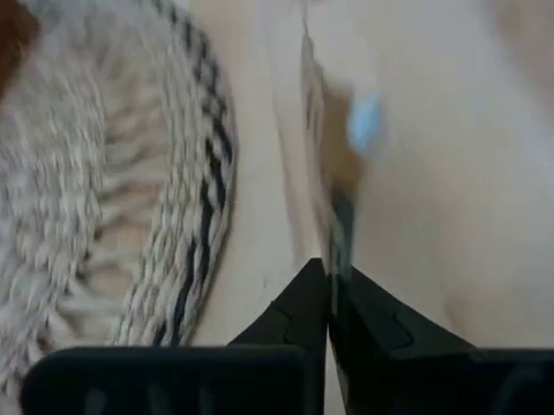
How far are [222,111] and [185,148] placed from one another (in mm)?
23

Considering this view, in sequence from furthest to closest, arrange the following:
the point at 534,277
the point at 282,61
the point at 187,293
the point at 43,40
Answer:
1. the point at 43,40
2. the point at 282,61
3. the point at 187,293
4. the point at 534,277

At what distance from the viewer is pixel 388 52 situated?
0.511 feet

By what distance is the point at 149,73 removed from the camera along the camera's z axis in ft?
0.636

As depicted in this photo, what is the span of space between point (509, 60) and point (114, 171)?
0.168 metres

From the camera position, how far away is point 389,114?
0.142 m

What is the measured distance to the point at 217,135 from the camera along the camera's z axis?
0.530 feet

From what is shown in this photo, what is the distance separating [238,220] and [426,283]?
0.071 meters

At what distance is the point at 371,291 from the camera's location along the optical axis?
0.080 meters

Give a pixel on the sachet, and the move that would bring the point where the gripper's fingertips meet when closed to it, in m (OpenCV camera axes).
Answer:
(329,173), offset (0.005, -0.033, 0.031)

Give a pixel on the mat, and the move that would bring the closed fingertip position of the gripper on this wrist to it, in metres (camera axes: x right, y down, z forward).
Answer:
(74, 197), offset (-0.107, -0.025, 0.064)

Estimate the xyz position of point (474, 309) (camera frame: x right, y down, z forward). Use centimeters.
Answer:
(5.7, 2.9, 10.4)

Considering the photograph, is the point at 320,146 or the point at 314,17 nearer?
the point at 320,146

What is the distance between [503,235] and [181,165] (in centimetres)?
12.3

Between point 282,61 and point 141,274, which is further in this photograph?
point 282,61

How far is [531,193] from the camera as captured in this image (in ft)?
0.369

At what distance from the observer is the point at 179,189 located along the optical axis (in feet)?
0.507

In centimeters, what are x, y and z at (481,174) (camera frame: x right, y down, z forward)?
(6.8, -1.1, 12.0)

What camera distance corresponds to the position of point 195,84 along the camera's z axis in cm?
17.9
